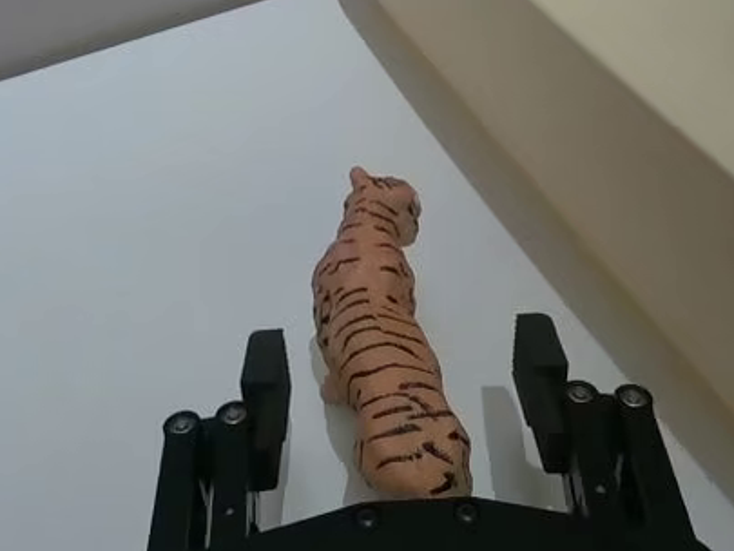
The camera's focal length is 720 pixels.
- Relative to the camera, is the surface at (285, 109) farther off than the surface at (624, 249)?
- Yes
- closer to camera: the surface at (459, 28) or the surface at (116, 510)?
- The surface at (116, 510)
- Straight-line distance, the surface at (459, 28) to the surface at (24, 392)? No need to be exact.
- 17 centimetres
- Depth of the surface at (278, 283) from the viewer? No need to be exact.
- 22 centimetres
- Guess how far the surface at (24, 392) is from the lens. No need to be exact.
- 21 centimetres
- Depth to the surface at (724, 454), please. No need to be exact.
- 19 centimetres
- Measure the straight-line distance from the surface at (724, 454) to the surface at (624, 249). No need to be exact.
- 6 centimetres
